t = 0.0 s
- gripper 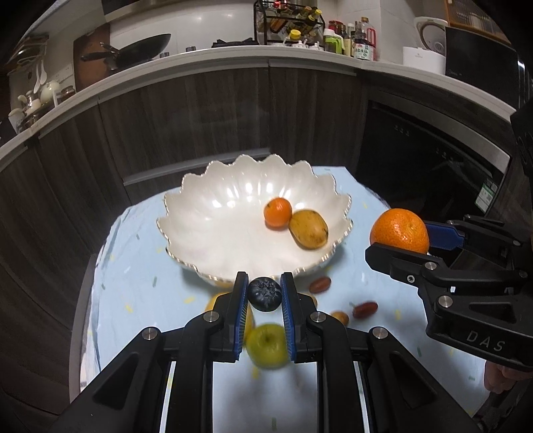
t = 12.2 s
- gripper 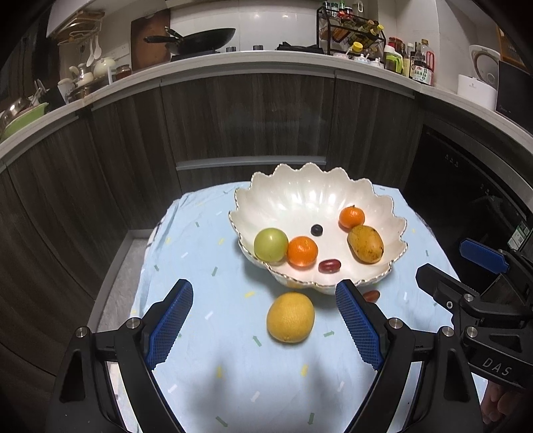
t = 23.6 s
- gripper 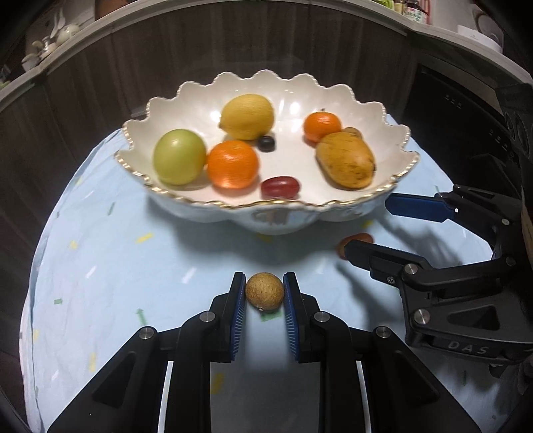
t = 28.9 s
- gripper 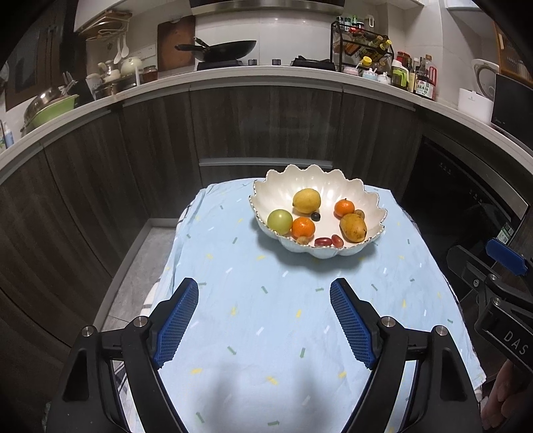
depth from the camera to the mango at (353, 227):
37 cm
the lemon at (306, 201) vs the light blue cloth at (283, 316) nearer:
The light blue cloth
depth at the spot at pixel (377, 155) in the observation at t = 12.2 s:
71 cm
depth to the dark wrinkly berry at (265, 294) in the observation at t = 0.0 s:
11 cm
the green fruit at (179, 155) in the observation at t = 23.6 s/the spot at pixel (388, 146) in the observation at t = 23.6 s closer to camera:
The green fruit at (179, 155) in the observation at t = 23.6 s
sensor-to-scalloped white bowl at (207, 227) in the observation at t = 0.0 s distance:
33 cm
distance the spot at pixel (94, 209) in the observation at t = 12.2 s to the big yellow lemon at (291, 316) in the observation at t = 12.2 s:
88 cm
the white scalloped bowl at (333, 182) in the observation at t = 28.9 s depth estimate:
49 cm
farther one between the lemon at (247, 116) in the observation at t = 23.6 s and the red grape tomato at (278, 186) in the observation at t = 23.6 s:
The lemon
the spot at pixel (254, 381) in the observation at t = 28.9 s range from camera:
20 cm
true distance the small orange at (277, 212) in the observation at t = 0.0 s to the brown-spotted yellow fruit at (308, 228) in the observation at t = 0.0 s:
6 cm
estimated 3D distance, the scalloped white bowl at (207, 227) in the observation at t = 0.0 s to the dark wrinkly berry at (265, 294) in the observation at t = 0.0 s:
25 cm
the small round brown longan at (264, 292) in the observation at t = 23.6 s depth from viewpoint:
11 cm
